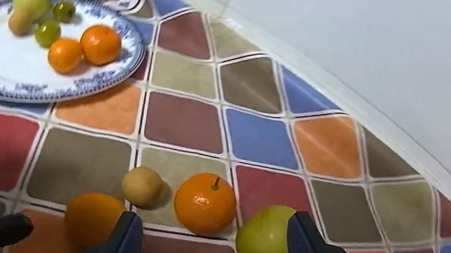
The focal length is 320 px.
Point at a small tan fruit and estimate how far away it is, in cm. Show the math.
Pixel: (140, 183)
Endpoints: (123, 178), (159, 194)
Size in pixels = sqrt((159 - 123)**2 + (194 - 178)**2) = 39 px
Real size ~ 2.6 cm
Distance = focal length * real size / size in pixels = 320 * 2.6 / 39 = 21.3 cm
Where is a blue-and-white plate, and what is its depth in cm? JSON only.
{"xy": [15, 68], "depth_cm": 25.2}
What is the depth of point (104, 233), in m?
0.160
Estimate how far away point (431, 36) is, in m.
0.248
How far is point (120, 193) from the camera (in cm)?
20.7
